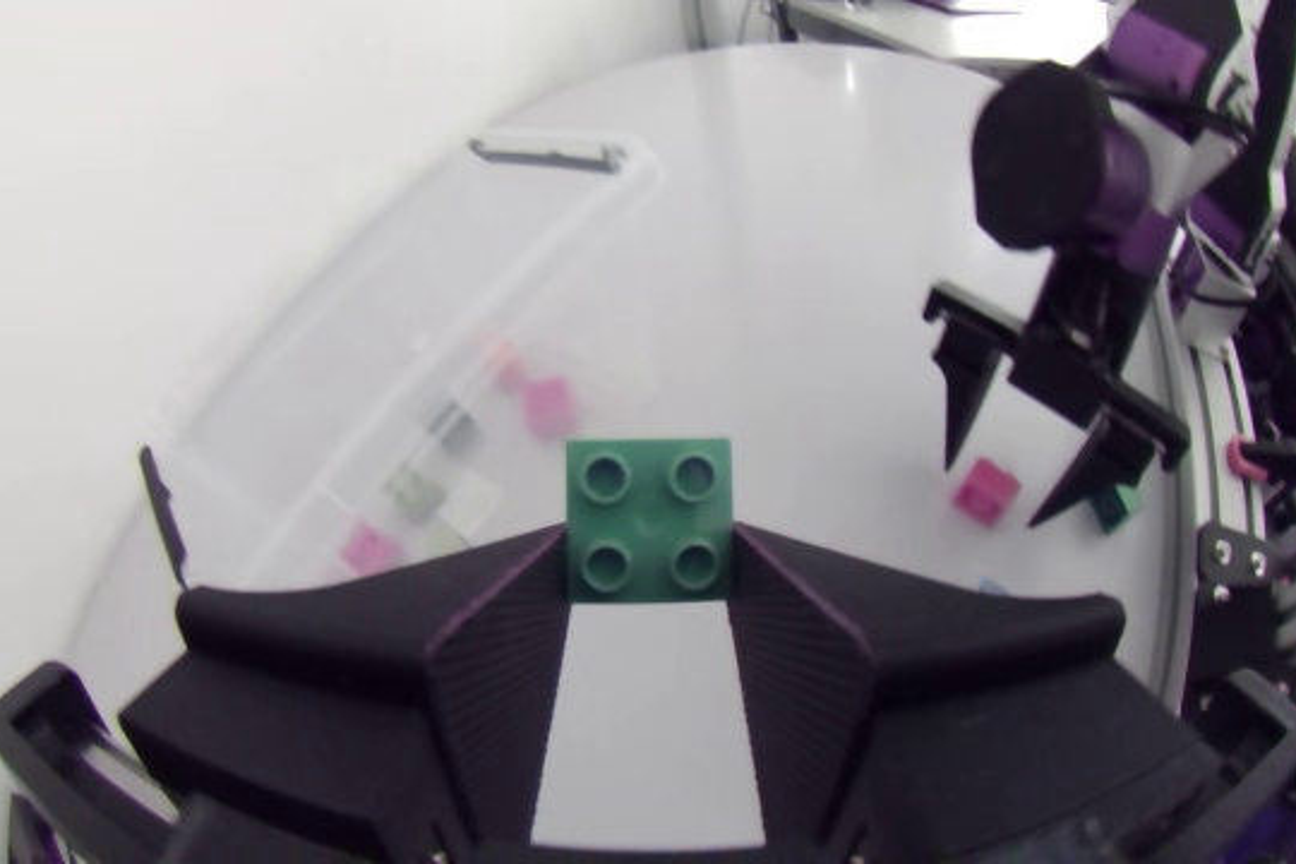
In which direction, left or right, would the container at column 327, row 394 need to slide to be horizontally centred in this wrist-camera image?
Options: right | left
Answer: right
Does sliding the green brick at column 651, row 514 across to the container at column 327, row 394 bring it closer to the camera or take it farther from the camera?
Options: farther | closer
Answer: farther
in the frame, does the green brick at column 651, row 514 sit left or right of the container at column 327, row 394?
Options: left | right
Answer: right
